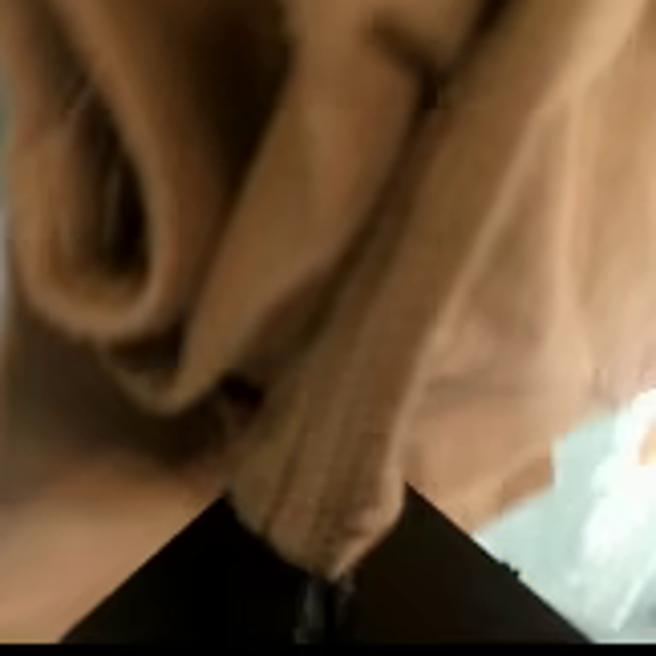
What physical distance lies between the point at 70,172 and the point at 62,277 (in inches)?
0.59

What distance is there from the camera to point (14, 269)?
134mm

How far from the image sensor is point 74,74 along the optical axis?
12.6 centimetres

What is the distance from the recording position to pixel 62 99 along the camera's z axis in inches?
4.98

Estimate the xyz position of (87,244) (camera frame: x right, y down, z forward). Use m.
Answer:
(-0.034, -0.012, 0.137)

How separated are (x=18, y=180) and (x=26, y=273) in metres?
0.013

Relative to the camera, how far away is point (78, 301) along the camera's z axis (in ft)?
0.448

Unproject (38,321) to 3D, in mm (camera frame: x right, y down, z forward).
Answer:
(-41, -1, 139)

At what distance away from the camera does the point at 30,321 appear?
0.454 ft

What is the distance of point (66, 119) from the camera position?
128 millimetres

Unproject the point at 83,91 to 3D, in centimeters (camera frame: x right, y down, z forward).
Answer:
(-3.2, -3.1, 12.8)

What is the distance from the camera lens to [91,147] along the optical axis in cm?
13.2

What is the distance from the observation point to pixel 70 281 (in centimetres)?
13.6

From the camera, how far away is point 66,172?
13.1cm
